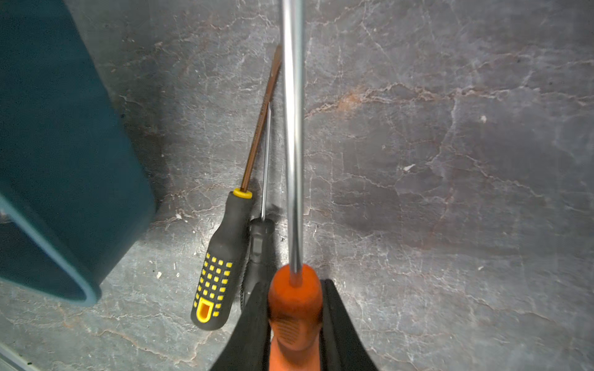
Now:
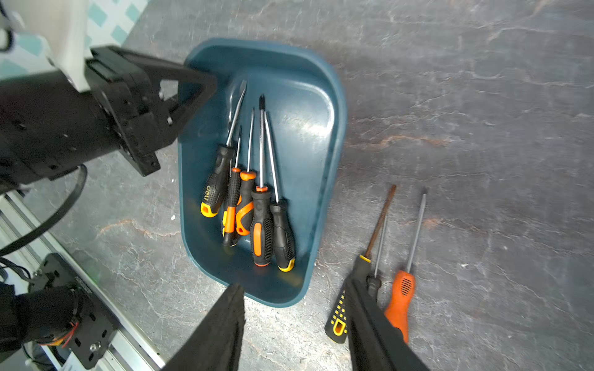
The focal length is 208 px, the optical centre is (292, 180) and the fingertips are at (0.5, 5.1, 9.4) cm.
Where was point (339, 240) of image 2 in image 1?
[207, 172]
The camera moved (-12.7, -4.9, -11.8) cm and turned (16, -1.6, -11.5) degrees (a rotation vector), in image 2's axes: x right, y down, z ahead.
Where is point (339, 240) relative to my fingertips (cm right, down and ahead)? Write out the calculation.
In image 1: (207, 172)
Lens distortion: small
Corrected for the turn = (207, 172) rotated by (-16, 1.6, 11.5) degrees = (210, 214)
Parallax in x = 210 - 339 = -129 px
Pixels from centre = 210 - 292 = -82 px
Depth = (focal length * move right - pixels from centre * move ahead) / parallax = (208 * (-12.7) - (-82) * (-11.8)) / (-129) = (-2641.6 - 967.6) / (-129) = -3609.2 / (-129) = 28.0 cm
Right of the camera ≈ 6.3 cm
Down from the camera ≈ 7.7 cm
Offset = (right, down, depth) - fingertips = (6.3, 7.7, 28.0) - (0.5, 5.1, 9.4) = (5.8, 2.6, 18.6) cm
Between the fingers? no
